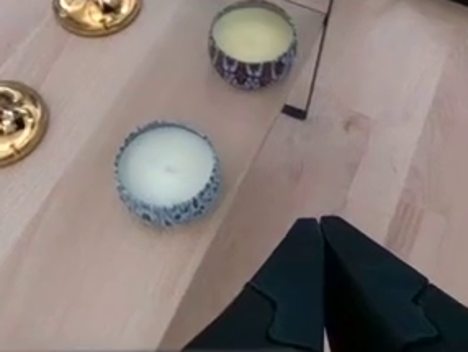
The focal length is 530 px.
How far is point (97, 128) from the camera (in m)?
0.359
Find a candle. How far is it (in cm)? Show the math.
Location: (167, 164)
Opposite edges: (167, 121), (167, 226)
Span in pixels = 226 - 121 = 105 px
True span ~ 6.4 cm
Distance = focal length * true span / span in pixels = 530 * 6.4 / 105 = 32.3 cm
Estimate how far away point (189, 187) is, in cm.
30.6
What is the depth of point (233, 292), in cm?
45.8
